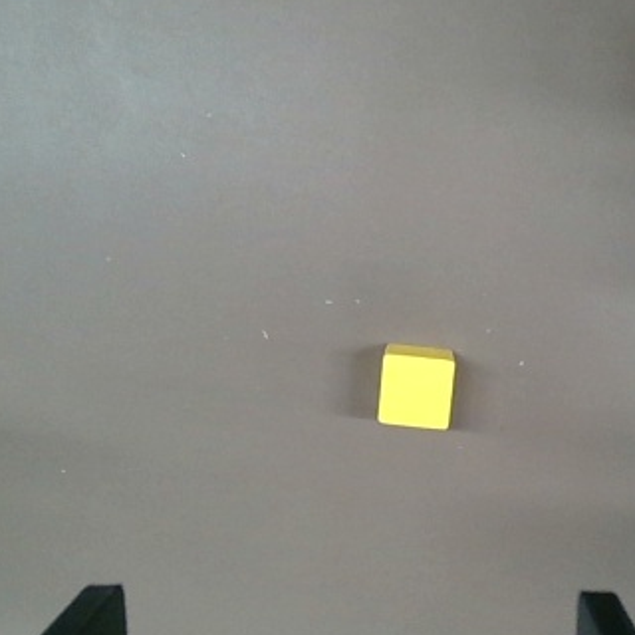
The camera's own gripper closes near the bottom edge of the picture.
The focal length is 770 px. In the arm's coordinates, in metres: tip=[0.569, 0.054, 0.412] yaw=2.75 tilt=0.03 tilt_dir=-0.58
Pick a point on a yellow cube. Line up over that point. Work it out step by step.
Yellow cube: pixel (415, 395)
Spot straight below the gripper: (402, 357)
Offset right in the picture ≈ 0.008 m
Offset up in the picture ≈ -0.028 m
Picture right, in the arm's axes = (cos(yaw), sin(yaw)) = (cos(2.75), sin(2.75)) = (-0.924, 0.382)
Picture up, in the arm's axes = (-sin(yaw), cos(yaw)) = (-0.382, -0.924)
Move = offset right · picture right + offset up · picture up = 0.008 · (-0.924, 0.382) + (-0.028) · (-0.382, -0.924) = (0.003, 0.029) m
Goal = tip + move = (0.569, 0.054) + (0.003, 0.029) = (0.572, 0.083) m
Length of the move = √(0.003² + 0.029²) = 0.029 m
Lined up before moving (within 0.02 m)? 0.029 ≥ 0.02, so no
